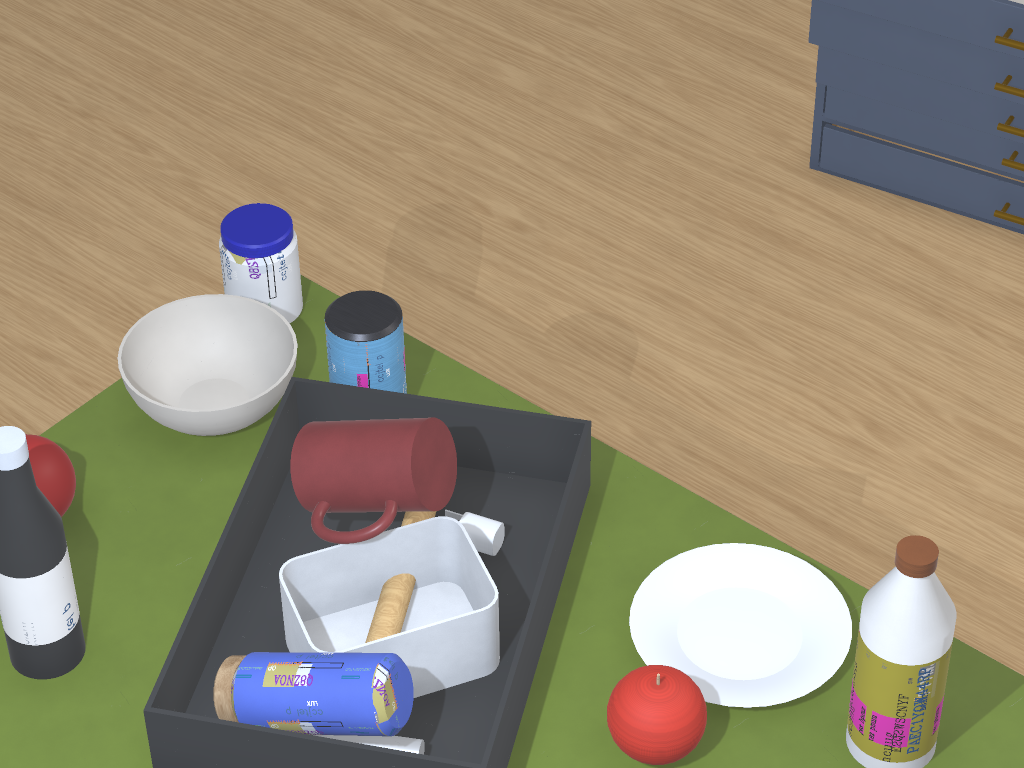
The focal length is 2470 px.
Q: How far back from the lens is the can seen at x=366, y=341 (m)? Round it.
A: 2.1 m
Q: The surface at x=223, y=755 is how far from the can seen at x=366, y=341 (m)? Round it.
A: 0.4 m
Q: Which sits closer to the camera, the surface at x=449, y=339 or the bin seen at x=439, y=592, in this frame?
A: The bin seen at x=439, y=592
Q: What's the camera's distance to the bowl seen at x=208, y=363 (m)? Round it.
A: 2.2 m
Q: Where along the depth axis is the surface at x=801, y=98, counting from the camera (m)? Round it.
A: 4.1 m
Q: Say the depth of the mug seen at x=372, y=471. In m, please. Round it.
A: 1.9 m
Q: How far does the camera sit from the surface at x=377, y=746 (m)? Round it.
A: 1.8 m
